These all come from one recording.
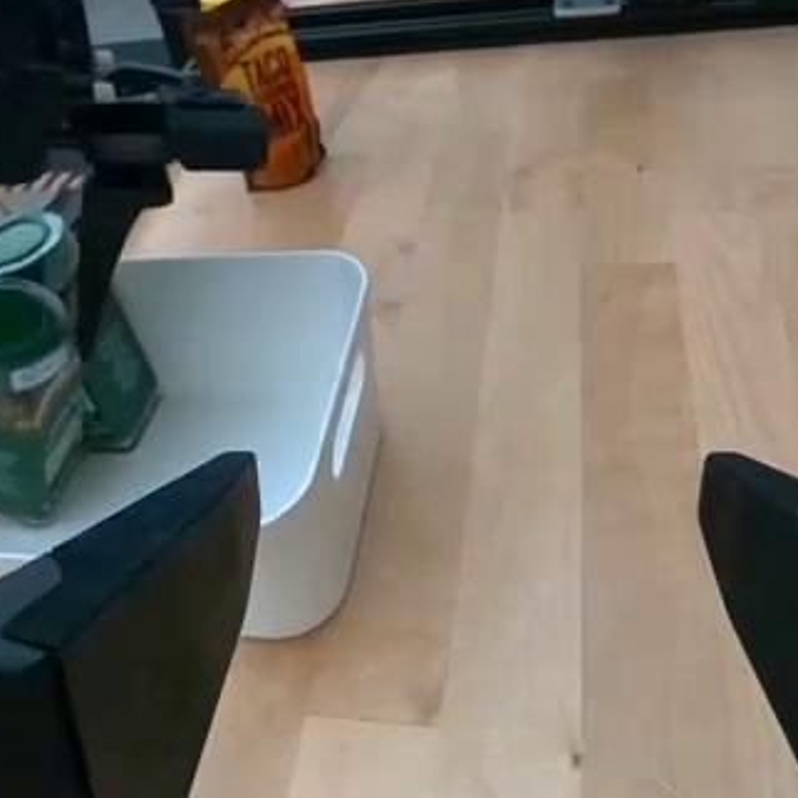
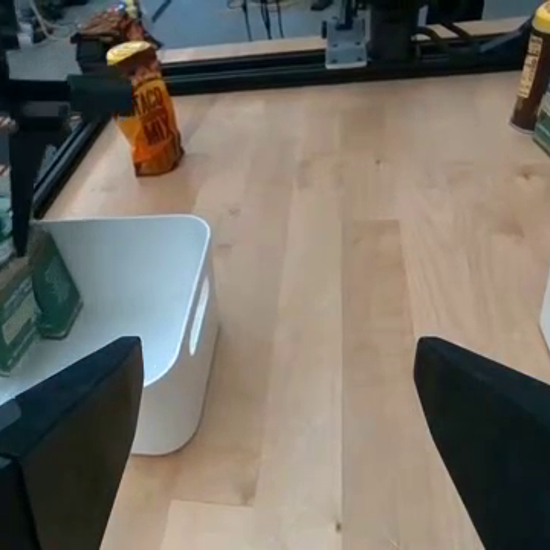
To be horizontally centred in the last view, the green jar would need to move right.
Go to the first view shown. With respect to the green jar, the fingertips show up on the right side of the frame.
